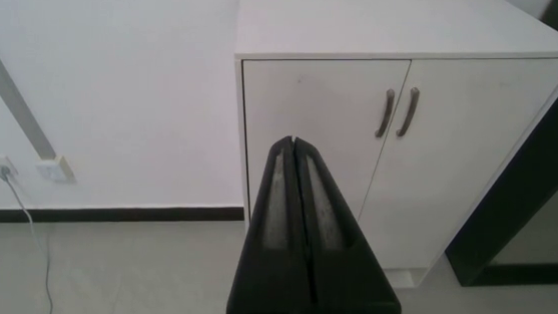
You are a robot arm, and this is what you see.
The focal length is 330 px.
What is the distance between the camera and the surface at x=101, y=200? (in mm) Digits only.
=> 960
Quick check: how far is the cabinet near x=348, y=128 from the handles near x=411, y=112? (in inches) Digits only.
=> 3.6
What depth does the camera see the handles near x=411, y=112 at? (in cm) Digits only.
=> 48.2
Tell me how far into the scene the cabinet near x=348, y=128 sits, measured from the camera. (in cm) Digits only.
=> 49.9
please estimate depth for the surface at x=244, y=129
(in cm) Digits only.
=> 47.5
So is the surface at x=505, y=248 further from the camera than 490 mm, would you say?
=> Yes.
